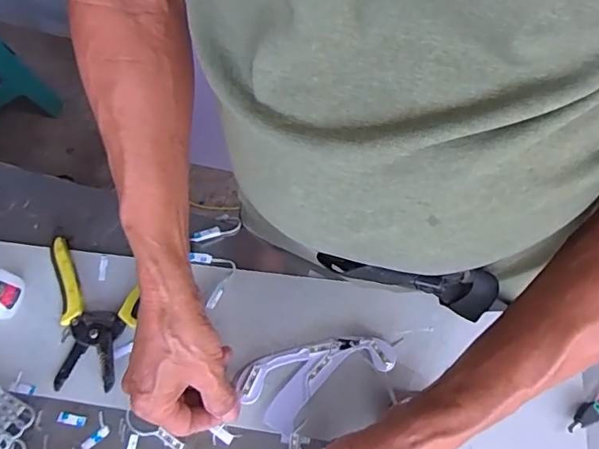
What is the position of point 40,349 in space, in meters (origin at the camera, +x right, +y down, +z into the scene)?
(-0.240, 0.115, 0.500)

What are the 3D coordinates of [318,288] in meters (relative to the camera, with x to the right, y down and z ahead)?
(0.020, 0.061, 0.489)

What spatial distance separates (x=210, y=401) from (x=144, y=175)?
0.18 m

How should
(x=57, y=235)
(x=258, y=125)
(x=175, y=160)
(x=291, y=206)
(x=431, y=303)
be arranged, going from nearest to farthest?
(x=258, y=125), (x=291, y=206), (x=175, y=160), (x=431, y=303), (x=57, y=235)

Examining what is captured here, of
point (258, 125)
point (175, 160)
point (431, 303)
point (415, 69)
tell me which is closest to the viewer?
point (415, 69)

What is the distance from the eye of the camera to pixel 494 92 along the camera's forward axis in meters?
0.24

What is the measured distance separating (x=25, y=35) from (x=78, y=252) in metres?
1.47

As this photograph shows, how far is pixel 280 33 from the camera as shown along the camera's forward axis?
242mm

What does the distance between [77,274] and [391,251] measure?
0.36 m

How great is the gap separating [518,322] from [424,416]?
8.6cm

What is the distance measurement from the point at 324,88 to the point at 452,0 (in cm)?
8.4

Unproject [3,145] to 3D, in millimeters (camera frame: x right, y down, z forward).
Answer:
(-846, -233, 1511)

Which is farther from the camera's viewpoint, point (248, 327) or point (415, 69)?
point (248, 327)

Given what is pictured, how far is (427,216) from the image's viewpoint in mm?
273

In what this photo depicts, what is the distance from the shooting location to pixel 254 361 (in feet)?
1.52

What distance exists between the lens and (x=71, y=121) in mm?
1681

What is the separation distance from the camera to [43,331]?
50.8 cm

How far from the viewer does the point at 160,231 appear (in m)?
0.38

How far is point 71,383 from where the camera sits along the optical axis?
0.48 meters

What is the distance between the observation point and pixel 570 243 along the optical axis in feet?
1.06

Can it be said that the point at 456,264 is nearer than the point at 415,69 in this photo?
No

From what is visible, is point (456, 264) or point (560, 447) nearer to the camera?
point (456, 264)

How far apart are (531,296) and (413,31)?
195mm
